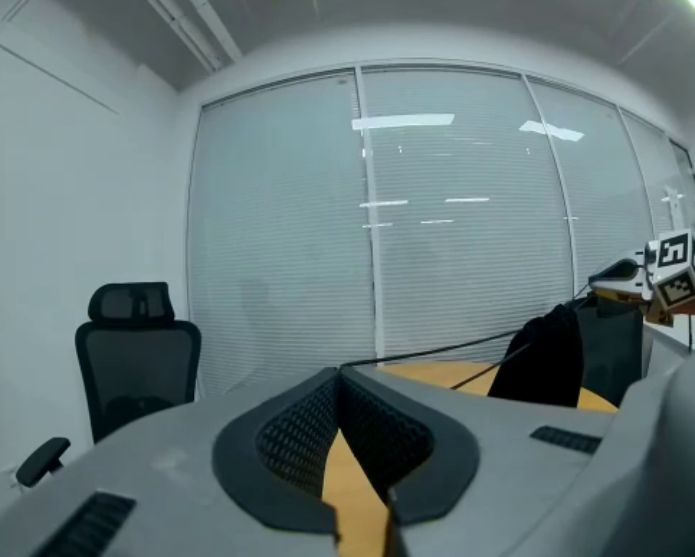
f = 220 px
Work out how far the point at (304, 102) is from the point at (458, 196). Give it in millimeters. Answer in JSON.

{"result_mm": 975}

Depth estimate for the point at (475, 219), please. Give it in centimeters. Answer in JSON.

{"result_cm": 92.6}

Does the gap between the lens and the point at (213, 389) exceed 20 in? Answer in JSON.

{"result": true}

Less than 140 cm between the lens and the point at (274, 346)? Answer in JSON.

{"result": true}

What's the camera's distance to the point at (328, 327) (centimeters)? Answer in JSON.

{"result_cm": 101.3}

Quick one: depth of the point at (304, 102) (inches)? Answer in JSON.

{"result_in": 38.9}

